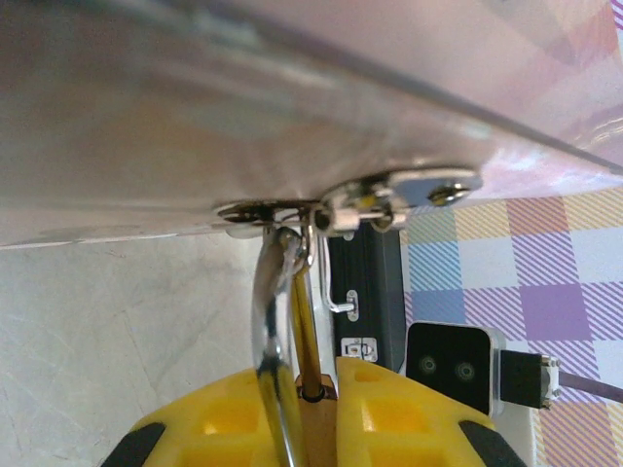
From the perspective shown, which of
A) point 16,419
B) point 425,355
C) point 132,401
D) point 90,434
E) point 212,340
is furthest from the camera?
point 212,340

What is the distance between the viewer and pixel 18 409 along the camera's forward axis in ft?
0.398

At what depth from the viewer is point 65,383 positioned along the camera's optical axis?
0.137 metres

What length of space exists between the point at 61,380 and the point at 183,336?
6.9 centimetres

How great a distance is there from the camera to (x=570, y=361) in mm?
576

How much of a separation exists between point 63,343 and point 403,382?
125 mm

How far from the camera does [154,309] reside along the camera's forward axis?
18.3 centimetres

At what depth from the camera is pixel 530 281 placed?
0.628 meters

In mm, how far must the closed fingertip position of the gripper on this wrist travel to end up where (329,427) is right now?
20

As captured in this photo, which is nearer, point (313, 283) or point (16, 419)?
point (16, 419)

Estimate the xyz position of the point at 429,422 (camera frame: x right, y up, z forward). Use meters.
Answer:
(0.022, -0.033, 0.066)

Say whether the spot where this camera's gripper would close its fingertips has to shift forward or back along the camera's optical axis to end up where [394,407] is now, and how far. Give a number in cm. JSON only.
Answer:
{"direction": "back", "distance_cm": 2.2}

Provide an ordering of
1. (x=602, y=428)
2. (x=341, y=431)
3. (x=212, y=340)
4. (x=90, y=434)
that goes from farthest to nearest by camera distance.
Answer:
(x=602, y=428)
(x=212, y=340)
(x=90, y=434)
(x=341, y=431)

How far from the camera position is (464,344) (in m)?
0.179

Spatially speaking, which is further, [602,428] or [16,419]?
[602,428]

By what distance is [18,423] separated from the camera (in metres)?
0.121

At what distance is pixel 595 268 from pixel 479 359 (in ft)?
1.881

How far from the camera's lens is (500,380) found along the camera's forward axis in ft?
0.564

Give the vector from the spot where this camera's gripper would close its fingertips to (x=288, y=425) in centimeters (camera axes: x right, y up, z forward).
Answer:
(-0.4, 0.5, -3.3)

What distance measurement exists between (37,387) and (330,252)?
36.2cm

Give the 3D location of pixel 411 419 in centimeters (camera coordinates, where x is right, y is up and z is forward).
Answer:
(2.0, -3.5, 7.2)

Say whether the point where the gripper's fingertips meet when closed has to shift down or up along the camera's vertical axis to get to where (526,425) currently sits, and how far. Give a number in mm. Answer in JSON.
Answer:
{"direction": "down", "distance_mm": 49}

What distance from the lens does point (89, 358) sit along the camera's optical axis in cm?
14.7

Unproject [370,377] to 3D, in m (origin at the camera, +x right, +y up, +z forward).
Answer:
(0.013, -0.030, 0.080)

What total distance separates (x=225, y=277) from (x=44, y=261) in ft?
0.396

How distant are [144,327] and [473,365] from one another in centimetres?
15.3

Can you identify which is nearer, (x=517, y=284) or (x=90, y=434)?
(x=90, y=434)
